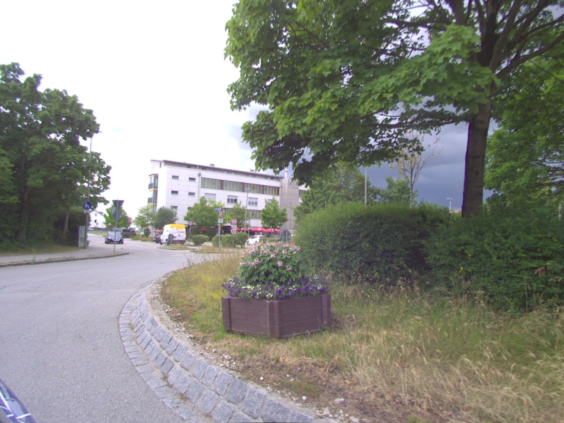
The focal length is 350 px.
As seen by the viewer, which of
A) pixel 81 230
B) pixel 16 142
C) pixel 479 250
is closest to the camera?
pixel 479 250

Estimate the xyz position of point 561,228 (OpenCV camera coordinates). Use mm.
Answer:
(3508, 205, 4516)

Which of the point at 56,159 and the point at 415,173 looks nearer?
the point at 415,173

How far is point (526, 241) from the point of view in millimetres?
4565

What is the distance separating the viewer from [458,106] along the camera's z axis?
3885 mm

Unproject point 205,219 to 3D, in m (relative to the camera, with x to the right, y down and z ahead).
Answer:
(-12.81, 1.34, 58.22)

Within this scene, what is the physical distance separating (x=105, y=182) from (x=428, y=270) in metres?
26.3

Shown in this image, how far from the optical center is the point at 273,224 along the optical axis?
46239 mm

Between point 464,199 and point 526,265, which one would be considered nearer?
point 526,265

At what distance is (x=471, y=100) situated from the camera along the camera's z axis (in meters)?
3.71

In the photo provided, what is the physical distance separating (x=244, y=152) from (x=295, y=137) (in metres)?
0.92

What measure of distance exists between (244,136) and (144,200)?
74652 millimetres

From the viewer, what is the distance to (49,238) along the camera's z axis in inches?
979

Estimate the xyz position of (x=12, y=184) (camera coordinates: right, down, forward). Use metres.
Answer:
(-13.79, -1.35, 17.66)

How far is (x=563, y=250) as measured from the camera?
14.6ft

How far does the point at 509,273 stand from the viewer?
464 centimetres

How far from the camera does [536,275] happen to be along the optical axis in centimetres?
447

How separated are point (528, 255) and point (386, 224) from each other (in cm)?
229

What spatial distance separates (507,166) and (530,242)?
364 inches

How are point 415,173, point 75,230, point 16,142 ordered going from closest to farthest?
point 415,173 → point 16,142 → point 75,230

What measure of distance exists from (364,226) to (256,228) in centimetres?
7187

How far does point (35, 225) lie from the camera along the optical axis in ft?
67.2

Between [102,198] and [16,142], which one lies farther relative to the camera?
[102,198]
